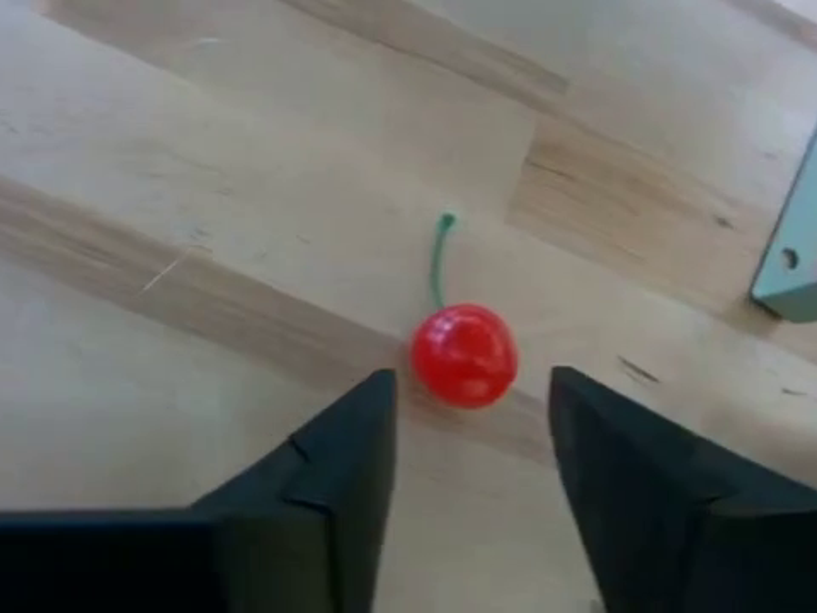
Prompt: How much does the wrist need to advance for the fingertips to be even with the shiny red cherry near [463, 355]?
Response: 0.9 inches

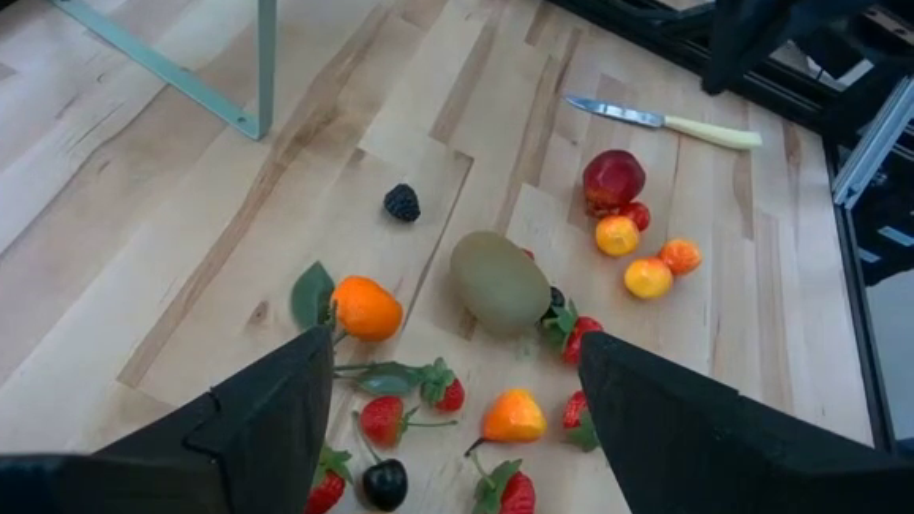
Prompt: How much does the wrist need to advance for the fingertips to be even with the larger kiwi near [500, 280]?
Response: 7.8 inches

